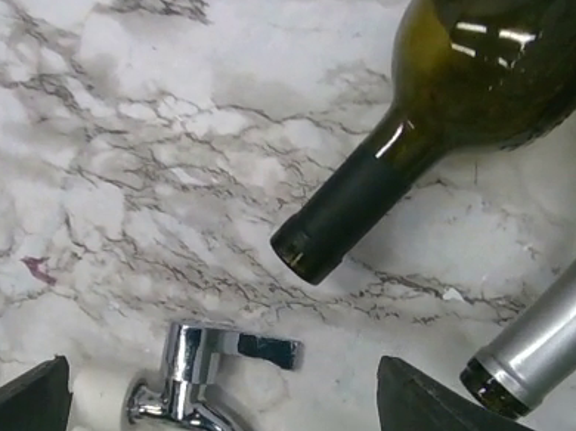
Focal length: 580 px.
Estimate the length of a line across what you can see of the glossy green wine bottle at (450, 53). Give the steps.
True span ≈ 6.8 cm
Endpoints: (407, 8), (532, 138)
Apparent span = √((532 - 407)² + (138 - 8)²) = 180 px
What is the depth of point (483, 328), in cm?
26.3
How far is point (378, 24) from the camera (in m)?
0.28
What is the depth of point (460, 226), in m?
0.27
